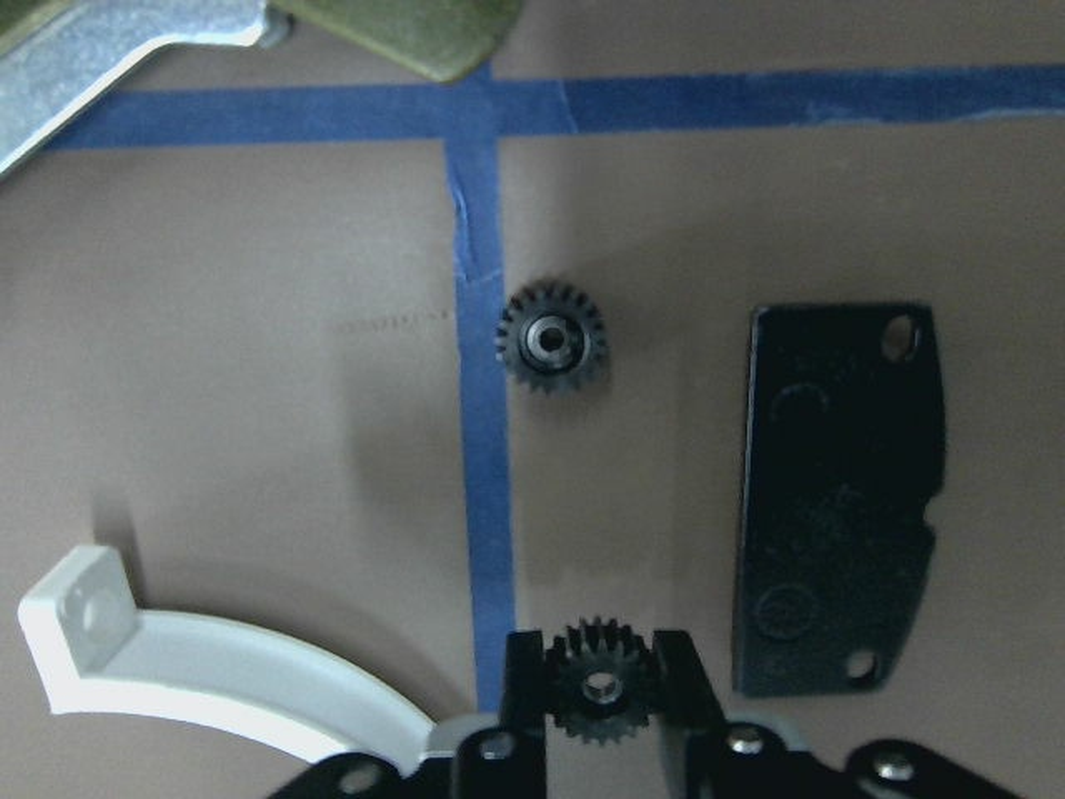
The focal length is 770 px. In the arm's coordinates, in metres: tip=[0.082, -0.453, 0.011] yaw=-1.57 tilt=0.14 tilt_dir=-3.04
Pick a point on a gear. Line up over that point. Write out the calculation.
Gear: pixel (549, 333)
Spot straight below the gripper: (589, 626)
Offset right in the picture ≈ -0.008 m
Offset up in the picture ≈ 0.071 m
Picture right, in the arm's axes = (cos(yaw), sin(yaw)) = (cos(-1.57), sin(-1.57)) = (0.001, -1.000)
Picture up, in the arm's axes = (-sin(yaw), cos(yaw)) = (1.000, 0.001)
Move = offset right × picture right + offset up × picture up = -0.008 × (0.001, -1.000) + 0.071 × (1.000, 0.001) = (0.071, 0.008) m
New position = tip + move = (0.082, -0.453) + (0.071, 0.008) = (0.153, -0.445) m
Length of the move = √(0.071² + 0.008²) = 0.071 m
Already lined up (within 0.02 m)? 0.071 ≥ 0.02, so no
